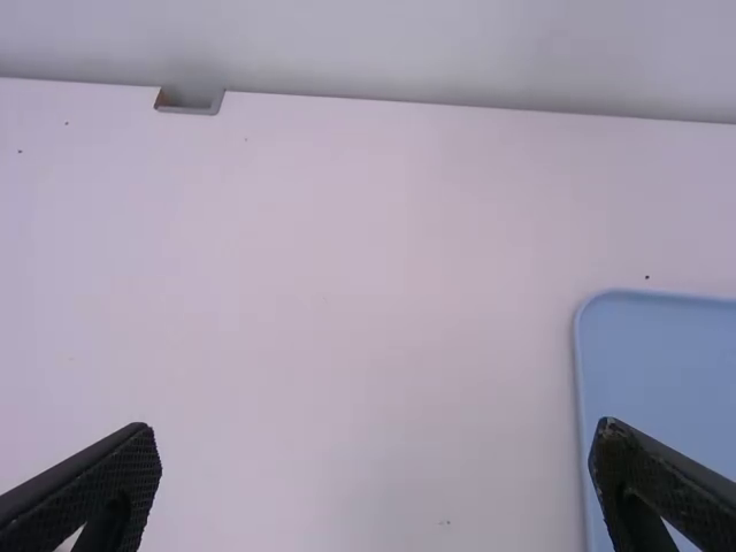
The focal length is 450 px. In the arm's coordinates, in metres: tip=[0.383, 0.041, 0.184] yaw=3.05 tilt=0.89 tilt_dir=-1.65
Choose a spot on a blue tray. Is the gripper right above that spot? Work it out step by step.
Blue tray: at (673, 373)
Going straight down, the gripper lands at: (382, 476)
Error right in the image ≈ 0.207 m
Error up in the image ≈ 0.064 m
Image right, in the arm's axes = (cos(yaw), sin(yaw)) = (cos(3.05), sin(3.05)) = (-0.996, 0.091)
Image up, in the arm's axes = (-sin(yaw), cos(yaw)) = (-0.091, -0.996)
Move = error right × image right + error up × image up = 0.207 × (-0.996, 0.091) + 0.064 × (-0.091, -0.996) = (-0.212, -0.045) m
Target = tip + move = (0.383, 0.041) + (-0.212, -0.045) = (0.171, -0.004) m
Distance to move = √((-0.212)² + (-0.045)²) = 0.217 m
Lined up (within 0.02 m)? 0.217 ≥ 0.02, so no
